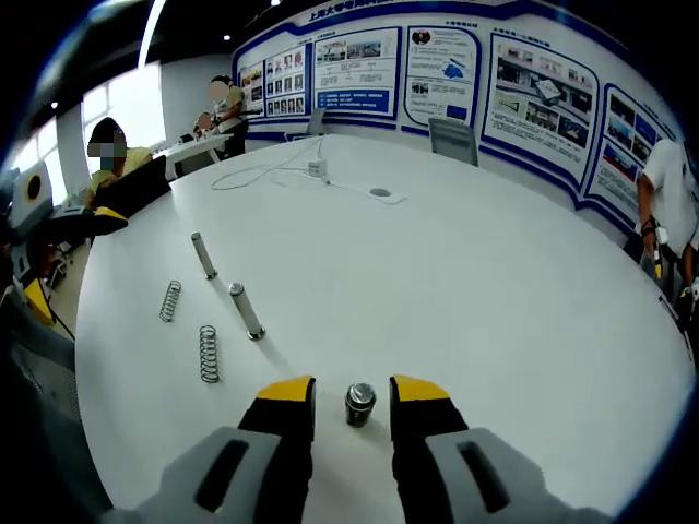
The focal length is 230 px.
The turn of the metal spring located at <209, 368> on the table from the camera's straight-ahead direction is 25°.
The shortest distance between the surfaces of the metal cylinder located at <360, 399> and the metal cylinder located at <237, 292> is 0.098 meters.
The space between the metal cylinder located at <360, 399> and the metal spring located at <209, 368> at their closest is 0.105 meters.
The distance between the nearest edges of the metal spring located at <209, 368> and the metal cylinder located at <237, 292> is 0.033 meters.
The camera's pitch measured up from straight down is 51°.
